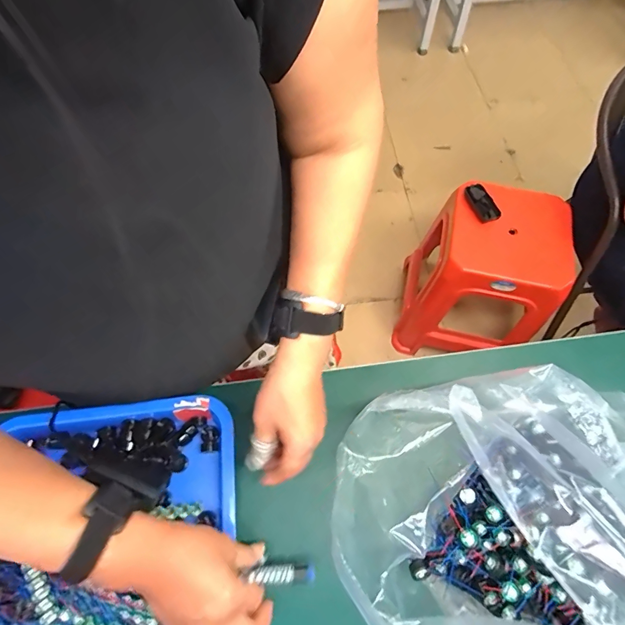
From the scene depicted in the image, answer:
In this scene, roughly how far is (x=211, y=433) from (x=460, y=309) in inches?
50.96

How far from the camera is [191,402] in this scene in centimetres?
48.5

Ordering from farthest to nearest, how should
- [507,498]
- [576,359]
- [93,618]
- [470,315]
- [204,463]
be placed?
[470,315], [576,359], [204,463], [93,618], [507,498]

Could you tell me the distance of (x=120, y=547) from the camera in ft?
1.010

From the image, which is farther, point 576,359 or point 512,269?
point 512,269

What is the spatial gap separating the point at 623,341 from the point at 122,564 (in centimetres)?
66.2

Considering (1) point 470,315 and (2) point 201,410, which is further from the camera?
(1) point 470,315

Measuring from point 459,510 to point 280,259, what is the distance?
322mm

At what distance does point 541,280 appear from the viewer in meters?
0.877

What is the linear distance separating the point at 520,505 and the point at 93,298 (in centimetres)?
36.2

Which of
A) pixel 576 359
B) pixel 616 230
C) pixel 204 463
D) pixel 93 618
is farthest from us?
pixel 616 230

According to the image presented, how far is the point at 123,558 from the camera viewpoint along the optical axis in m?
0.310

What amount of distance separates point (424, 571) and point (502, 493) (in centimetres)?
15.9

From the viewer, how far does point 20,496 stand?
28.1cm

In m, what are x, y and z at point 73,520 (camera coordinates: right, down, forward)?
(-0.180, 0.157, 0.299)

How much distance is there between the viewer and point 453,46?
82.35 inches

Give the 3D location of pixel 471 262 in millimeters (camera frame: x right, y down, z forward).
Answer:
(384, -121, 915)

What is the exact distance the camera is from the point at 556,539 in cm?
27.2

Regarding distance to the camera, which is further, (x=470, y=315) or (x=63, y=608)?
(x=470, y=315)

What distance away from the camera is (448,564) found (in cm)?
39.9

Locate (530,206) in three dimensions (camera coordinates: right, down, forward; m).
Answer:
(0.551, -0.268, 0.956)

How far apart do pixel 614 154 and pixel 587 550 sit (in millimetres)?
949

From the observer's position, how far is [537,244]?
0.924 metres
